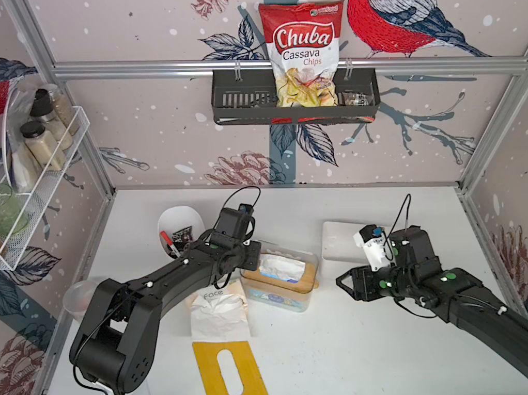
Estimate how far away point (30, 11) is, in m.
0.842
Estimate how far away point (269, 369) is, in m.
0.862
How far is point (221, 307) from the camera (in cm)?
88.8
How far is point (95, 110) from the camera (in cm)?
106.9
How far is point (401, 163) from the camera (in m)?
1.235
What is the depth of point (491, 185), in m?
1.202
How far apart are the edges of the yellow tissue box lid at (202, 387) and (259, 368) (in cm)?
13.3
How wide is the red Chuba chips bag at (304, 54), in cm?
15.8
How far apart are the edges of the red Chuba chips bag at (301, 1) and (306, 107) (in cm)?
21.8
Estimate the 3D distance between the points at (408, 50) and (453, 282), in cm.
64.9
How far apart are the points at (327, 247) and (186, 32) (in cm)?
67.6
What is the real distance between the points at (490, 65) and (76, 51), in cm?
104.7
